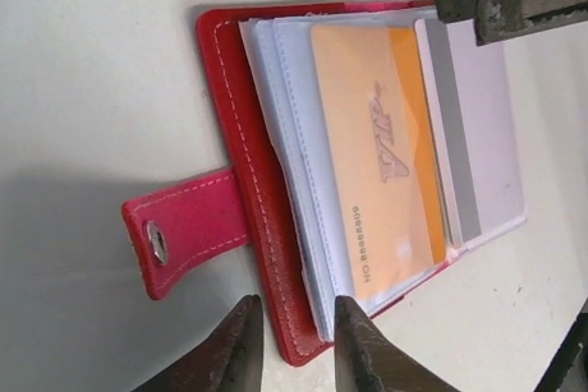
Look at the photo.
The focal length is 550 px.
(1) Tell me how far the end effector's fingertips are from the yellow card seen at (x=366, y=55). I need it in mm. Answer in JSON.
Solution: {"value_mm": 87}
